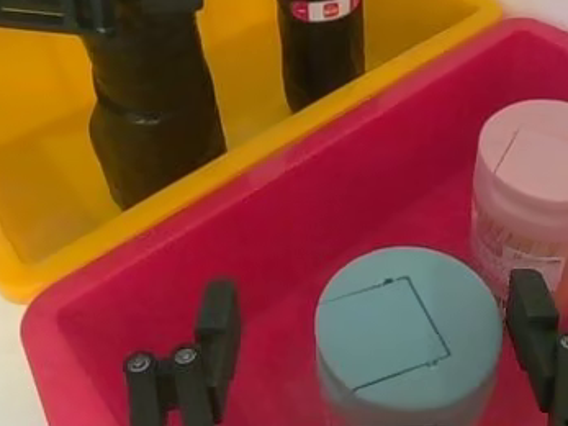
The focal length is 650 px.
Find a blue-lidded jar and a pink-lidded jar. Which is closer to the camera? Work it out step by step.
Blue-lidded jar: at (408, 341), depth ≈ 16.1 cm
Pink-lidded jar: at (549, 177), depth ≈ 20.2 cm
Depths: 16.1 < 20.2
Closer to the camera: blue-lidded jar
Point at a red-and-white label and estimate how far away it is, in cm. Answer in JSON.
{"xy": [326, 9], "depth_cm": 29.1}
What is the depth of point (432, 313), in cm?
16.6
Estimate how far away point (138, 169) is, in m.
0.272
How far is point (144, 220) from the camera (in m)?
0.212
